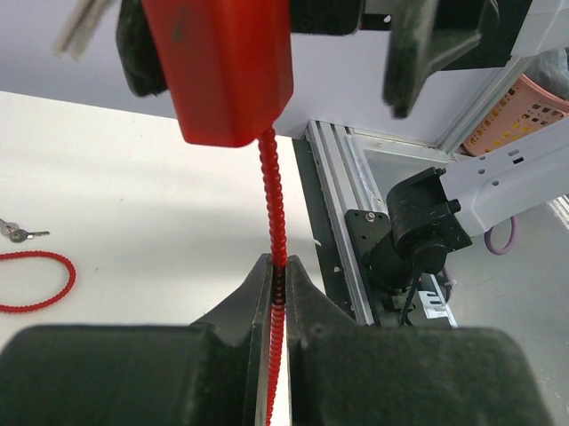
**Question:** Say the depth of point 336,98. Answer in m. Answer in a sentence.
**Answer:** In camera coordinates, point 336,98 has a depth of 0.607 m.

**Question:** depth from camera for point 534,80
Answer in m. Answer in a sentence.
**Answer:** The range from the camera to point 534,80 is 0.600 m.

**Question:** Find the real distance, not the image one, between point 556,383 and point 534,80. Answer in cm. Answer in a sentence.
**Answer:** The actual distance between point 556,383 and point 534,80 is close to 49.2 cm.

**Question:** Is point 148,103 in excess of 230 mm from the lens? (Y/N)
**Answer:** Y

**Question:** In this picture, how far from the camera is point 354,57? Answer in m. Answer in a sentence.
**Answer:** The camera sees point 354,57 at a depth of 0.552 m.

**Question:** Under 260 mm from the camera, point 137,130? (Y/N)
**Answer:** N

